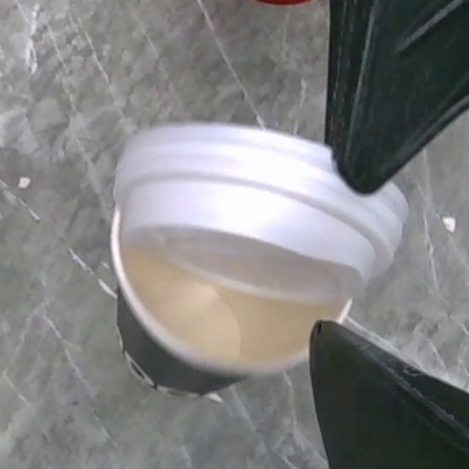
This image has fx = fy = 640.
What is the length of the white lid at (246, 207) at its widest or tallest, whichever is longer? 8.3 cm
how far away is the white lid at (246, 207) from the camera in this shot 16.4 cm
